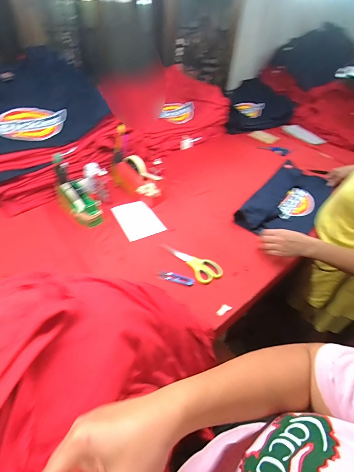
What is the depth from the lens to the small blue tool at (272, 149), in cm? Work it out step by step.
Edge pixels: (259, 147), (288, 154)
Physical size parallel to the image plane ≈ 14.1 cm
Size in the image = √((288 - 259)² + (154 - 147)²) = 30 px
Focal length ≈ 260 px
Depth = focal length · physical size / size in the image = 260 · 14.1 / 30 = 122.2 cm
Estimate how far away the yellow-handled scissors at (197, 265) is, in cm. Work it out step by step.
Edge pixels: (162, 247), (220, 266)
Physical size parallel to the image plane ≈ 16.9 cm
Size in the image = √((220 - 162)² + (266 - 247)²) = 61 px
Depth = focal length · physical size / size in the image = 260 · 16.9 / 61 = 72.0 cm
